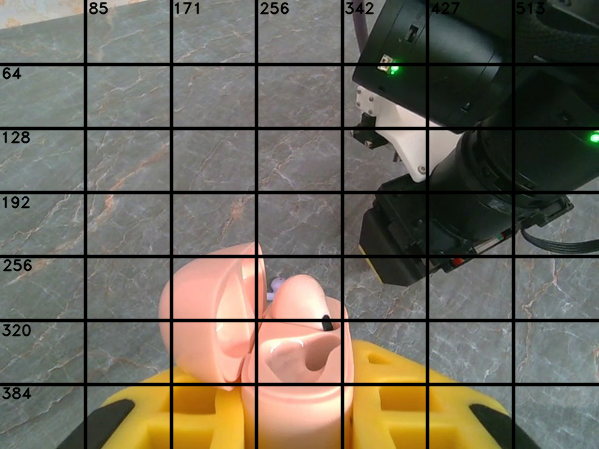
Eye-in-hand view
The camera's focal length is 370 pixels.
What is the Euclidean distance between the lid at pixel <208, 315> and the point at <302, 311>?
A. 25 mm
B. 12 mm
A. 25 mm
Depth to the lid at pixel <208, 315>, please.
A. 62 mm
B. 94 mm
A. 62 mm
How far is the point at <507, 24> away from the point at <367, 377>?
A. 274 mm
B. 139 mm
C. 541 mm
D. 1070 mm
B. 139 mm
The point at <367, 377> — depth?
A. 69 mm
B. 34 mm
A. 69 mm
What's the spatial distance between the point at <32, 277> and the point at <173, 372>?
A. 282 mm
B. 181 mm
A. 282 mm
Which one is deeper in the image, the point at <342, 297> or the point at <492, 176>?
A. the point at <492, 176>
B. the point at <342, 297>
B. the point at <342, 297>
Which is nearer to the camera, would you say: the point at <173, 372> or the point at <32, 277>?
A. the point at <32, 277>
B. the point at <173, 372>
B. the point at <173, 372>
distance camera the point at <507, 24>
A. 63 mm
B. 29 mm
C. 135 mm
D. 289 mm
C. 135 mm
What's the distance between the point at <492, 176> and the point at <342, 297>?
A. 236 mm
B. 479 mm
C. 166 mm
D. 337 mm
C. 166 mm
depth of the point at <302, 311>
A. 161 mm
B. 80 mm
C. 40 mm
B. 80 mm
